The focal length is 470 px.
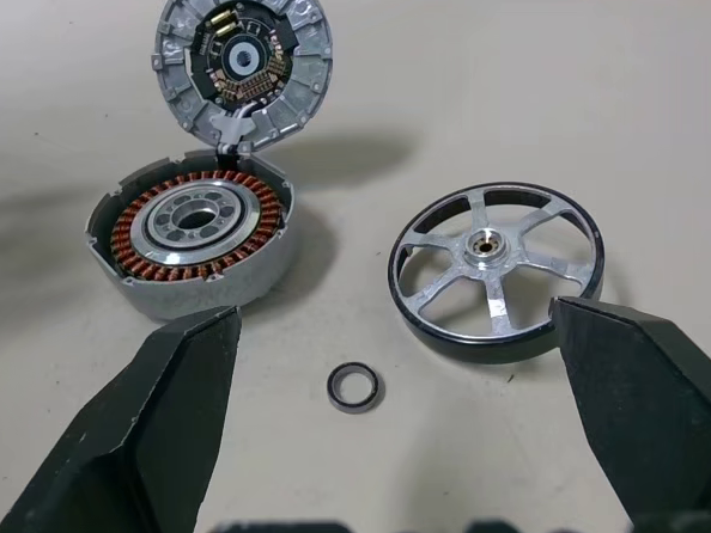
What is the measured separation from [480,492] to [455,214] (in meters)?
0.119

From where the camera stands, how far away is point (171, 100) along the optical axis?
230 mm

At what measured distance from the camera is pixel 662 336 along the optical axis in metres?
0.075

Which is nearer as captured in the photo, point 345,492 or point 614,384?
point 614,384

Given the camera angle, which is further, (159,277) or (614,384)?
(159,277)

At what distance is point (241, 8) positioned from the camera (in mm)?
214

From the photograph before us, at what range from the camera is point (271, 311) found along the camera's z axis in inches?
8.19

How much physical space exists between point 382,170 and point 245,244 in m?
0.100

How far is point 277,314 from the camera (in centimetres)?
20.6

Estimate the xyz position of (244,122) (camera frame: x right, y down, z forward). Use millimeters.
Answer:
(-54, -71, 229)

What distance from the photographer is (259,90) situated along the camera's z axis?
0.227 metres

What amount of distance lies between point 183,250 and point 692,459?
0.604 feet

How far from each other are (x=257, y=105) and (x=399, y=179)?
0.279 ft

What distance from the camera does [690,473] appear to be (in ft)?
0.215

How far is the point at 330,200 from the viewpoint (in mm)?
253

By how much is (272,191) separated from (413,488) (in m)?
0.143

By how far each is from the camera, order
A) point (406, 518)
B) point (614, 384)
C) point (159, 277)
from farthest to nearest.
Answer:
point (159, 277)
point (406, 518)
point (614, 384)

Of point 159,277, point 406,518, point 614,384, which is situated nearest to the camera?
point 614,384

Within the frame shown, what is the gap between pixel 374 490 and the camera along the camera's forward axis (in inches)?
6.14

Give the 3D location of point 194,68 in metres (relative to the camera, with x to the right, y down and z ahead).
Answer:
(-0.078, -0.096, 0.224)

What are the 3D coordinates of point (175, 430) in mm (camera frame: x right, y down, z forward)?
(-26, 24, 68)

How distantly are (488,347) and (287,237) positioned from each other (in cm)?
9.6
